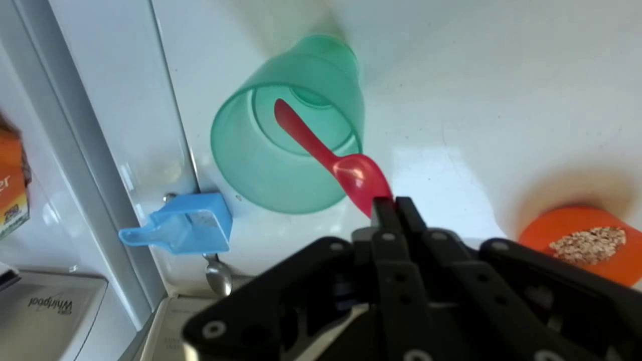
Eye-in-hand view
How much jaw opening does the small blue scoop require, in cm? A rough figure will do. Say it as you would aloud. -> seven centimetres
I need the length of the small blue scoop. Report lengths in cm. A rough figure will do. Say it as you would aloud. -> ten centimetres
What's the 3D distance the metal spoon @ <219, 276> to the red spoon @ <358, 179>, in cm? A rough figure will do. Say it as you would aloud. -> thirty-seven centimetres
